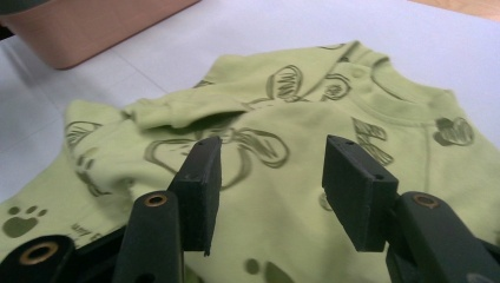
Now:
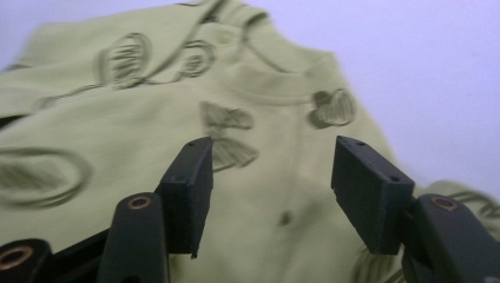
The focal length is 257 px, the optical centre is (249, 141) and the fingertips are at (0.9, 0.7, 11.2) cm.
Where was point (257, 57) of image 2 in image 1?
[383, 89]
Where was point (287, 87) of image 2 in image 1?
[413, 113]
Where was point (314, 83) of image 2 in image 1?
[436, 111]
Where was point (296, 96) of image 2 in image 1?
[421, 120]
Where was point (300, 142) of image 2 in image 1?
[428, 153]
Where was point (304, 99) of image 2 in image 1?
[429, 123]
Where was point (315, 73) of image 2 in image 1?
[437, 104]
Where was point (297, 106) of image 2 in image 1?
[422, 128]
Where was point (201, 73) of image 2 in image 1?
[340, 98]
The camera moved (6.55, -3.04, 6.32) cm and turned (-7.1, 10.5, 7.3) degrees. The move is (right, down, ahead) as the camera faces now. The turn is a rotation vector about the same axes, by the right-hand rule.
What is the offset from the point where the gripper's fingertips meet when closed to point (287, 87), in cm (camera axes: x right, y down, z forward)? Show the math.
Same point in image 1: (413, 113)
Lens distortion: small
Without the rotation = (413, 113) rotated by (7.1, -10.5, -7.3) degrees = (350, 68)
Parallax in x = 350 - 287 = 63 px
Pixels from centre = 350 - 249 = 101 px
Depth = (focal length * move right - pixels from centre * move ahead) / parallax = (257 * 6.55 - 101 * 6.32) / 63 = (1683.35 - 638.32) / 63 = 1045.03 / 63 = 16.6 cm
Right of the camera = (x - centre x) * depth / focal length = (287 - 249) * 16.6 / 257 = 2.5 cm
Down from the camera = (y - centre y) * depth / focal length = (87 - 141) * 16.6 / 257 = -3.5 cm
From the fingertips = (right, down, depth) - fingertips = (2.5, -3.5, 16.6) - (0.9, 0.7, 11.2) = (1.6, -4.2, 5.4) cm
Would the fingertips close on that exact spot? no
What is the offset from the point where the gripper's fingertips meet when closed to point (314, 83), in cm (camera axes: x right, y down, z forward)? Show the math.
Same point in image 1: (436, 111)
Lens distortion: small
Without the rotation = (436, 111) rotated by (7.1, -10.5, -7.3) degrees = (369, 64)
Parallax in x = 369 - 314 = 55 px
Pixels from centre = 369 - 249 = 120 px
Depth = (focal length * move right - pixels from centre * move ahead) / parallax = (257 * 6.55 - 120 * 6.32) / 55 = (1683.35 - 758.4) / 55 = 924.95 / 55 = 16.8 cm
Right of the camera = (x - centre x) * depth / focal length = (314 - 249) * 16.8 / 257 = 4.2 cm
Down from the camera = (y - centre y) * depth / focal length = (83 - 141) * 16.8 / 257 = -3.8 cm
From the fingertips = (right, down, depth) - fingertips = (4.2, -3.8, 16.8) - (0.9, 0.7, 11.2) = (3.3, -4.5, 5.6) cm
Would the fingertips close on that exact spot? no
